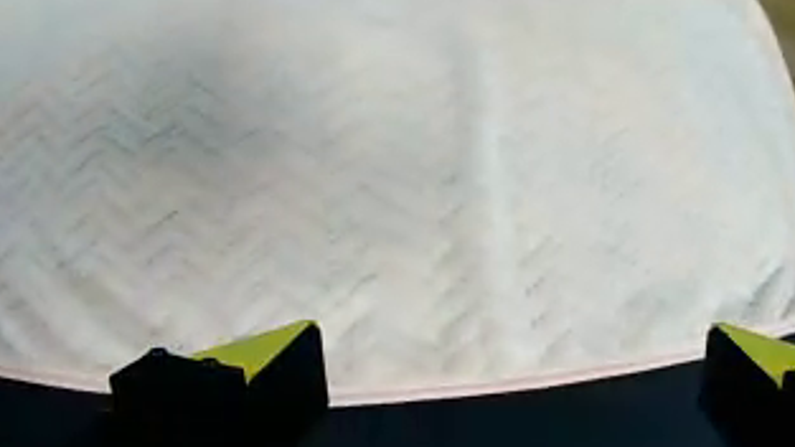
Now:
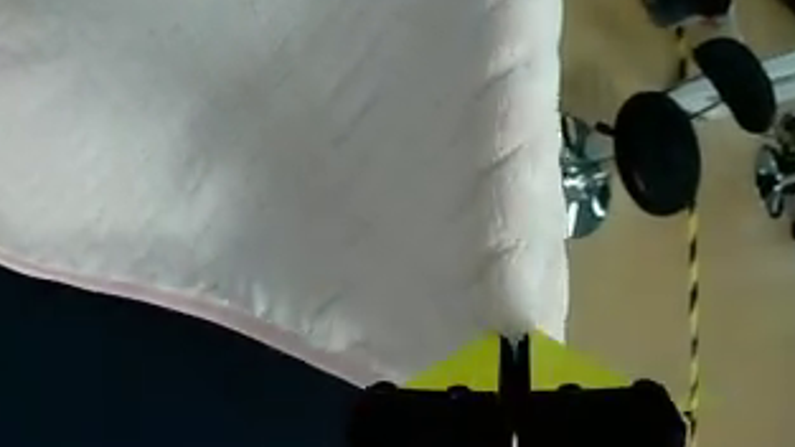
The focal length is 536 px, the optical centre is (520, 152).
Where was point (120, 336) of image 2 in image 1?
[426, 444]
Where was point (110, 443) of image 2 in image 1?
out of view
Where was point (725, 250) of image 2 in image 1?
out of view
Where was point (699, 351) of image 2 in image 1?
out of view
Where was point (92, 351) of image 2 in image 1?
out of view
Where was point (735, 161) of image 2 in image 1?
out of view
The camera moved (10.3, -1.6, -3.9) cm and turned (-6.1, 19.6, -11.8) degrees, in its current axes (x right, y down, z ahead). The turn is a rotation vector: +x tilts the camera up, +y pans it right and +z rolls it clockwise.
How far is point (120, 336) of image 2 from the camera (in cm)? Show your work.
In image 1: (426, 444)
Lens distortion: too large to triangulate
Depth by eye ≈ 25.7 cm
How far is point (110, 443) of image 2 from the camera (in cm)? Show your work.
In image 1: out of view, so can't triangulate
Depth by eye ≈ 23.2 cm
